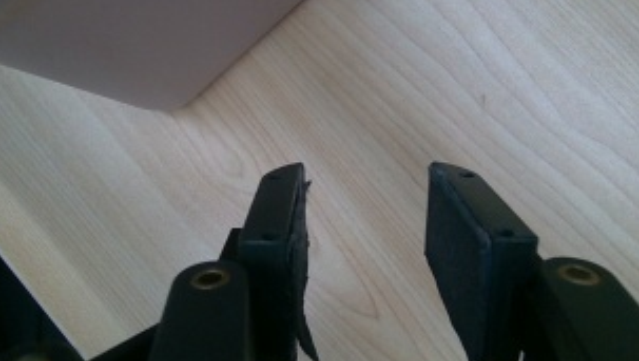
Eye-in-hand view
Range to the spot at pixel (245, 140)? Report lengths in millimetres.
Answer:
214
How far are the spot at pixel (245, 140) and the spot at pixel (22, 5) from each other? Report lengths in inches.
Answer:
4.8
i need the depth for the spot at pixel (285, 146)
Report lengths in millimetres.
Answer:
212
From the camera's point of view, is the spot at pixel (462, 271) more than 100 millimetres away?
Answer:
No
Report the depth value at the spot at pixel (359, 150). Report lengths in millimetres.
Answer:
209
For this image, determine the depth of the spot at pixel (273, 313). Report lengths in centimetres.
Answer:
7.6
